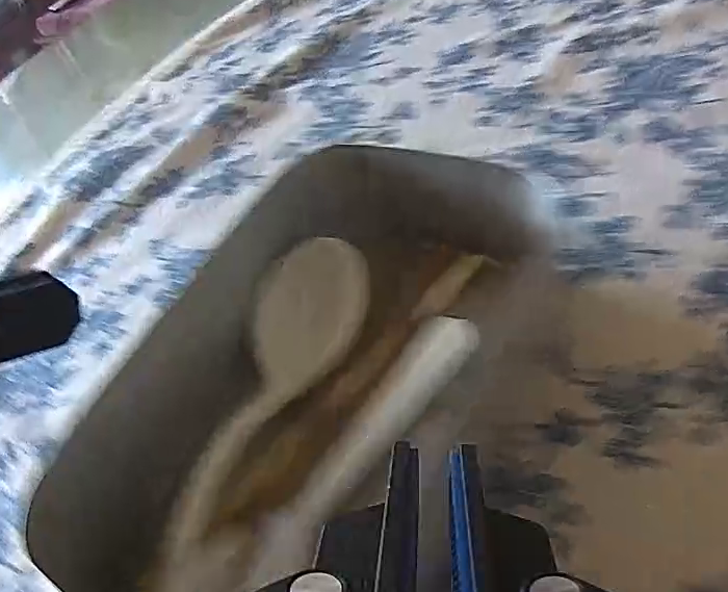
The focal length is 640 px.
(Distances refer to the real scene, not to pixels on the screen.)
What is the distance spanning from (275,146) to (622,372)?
264 mm

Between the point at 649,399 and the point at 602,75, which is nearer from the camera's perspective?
the point at 649,399

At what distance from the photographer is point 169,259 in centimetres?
34.8

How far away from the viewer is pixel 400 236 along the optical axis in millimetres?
295

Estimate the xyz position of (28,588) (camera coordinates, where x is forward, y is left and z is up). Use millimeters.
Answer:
(226, 147, -122)

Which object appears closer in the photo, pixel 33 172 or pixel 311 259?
pixel 311 259

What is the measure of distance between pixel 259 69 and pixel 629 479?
42.4 centimetres

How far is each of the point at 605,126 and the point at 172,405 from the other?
0.27 m

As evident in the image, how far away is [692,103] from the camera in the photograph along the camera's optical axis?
1.076 feet

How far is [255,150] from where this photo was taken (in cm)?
40.4

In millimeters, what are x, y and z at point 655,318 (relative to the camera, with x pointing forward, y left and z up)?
(238, -116, -9)

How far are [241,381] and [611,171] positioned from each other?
0.21 metres

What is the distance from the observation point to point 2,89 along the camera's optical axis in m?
0.72

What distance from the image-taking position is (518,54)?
1.338 feet

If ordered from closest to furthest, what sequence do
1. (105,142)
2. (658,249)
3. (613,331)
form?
1. (613,331)
2. (658,249)
3. (105,142)

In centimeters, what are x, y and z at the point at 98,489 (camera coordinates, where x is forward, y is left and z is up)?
(21.5, 10.0, -7.0)

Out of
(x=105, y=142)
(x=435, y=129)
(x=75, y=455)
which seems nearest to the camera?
(x=75, y=455)

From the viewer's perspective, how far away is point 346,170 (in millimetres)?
281

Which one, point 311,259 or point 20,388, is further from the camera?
point 20,388

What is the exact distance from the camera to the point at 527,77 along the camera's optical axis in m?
0.38

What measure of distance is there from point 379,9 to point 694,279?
388 mm

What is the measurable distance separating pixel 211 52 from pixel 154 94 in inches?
2.77

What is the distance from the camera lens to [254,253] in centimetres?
26.9
